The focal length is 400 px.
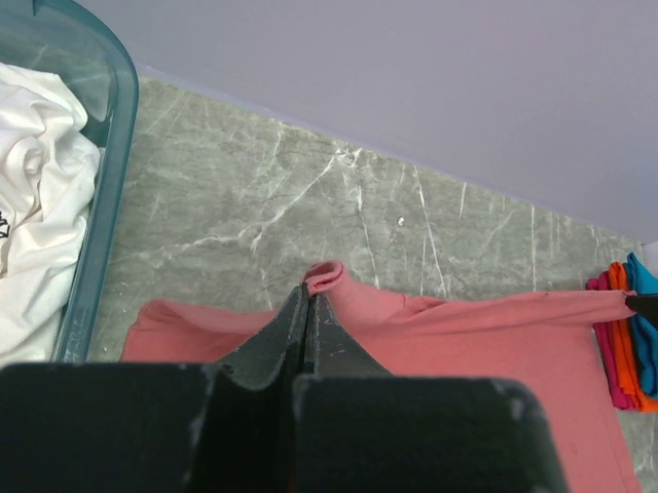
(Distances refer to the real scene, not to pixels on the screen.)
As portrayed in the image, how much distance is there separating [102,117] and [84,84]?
0.04 m

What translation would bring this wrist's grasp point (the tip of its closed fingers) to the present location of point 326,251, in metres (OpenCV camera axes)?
(0.005, -0.016, 0.277)

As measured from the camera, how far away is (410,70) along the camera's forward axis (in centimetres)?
39.6

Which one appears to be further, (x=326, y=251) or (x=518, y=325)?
(x=518, y=325)

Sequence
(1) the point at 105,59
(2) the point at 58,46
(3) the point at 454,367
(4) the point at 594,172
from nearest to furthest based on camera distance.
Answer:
(1) the point at 105,59
(2) the point at 58,46
(3) the point at 454,367
(4) the point at 594,172

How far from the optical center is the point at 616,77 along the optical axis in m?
0.40

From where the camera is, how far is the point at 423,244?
49.6cm

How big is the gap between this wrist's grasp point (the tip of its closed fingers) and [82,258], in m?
0.17

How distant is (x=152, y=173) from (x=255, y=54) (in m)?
0.15

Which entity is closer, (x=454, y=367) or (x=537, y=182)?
(x=454, y=367)

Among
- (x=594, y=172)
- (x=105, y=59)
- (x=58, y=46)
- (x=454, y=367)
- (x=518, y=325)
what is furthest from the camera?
(x=594, y=172)

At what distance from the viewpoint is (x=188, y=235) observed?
1.184ft

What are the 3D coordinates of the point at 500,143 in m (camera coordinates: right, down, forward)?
(0.217, -0.133, 0.504)

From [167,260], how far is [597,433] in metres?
0.58

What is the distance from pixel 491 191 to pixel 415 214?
17.1 cm

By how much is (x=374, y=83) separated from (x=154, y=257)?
0.896ft

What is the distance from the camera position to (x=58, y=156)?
0.872ft

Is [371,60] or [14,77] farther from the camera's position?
[371,60]

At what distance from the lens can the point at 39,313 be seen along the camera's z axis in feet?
0.79

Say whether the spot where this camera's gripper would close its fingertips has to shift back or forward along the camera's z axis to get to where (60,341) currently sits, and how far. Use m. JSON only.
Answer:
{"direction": "forward", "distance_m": 0.074}

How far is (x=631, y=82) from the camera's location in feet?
1.33

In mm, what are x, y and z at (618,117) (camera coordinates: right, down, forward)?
(334, -151, 456)

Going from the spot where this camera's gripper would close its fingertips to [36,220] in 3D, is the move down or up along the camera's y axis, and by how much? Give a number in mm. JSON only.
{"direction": "up", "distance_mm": 37}

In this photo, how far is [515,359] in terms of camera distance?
1.639 ft

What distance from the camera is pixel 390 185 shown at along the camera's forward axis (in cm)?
50.4

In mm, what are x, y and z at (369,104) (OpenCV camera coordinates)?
(46, -160, 442)

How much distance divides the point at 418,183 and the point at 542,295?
22.7 cm
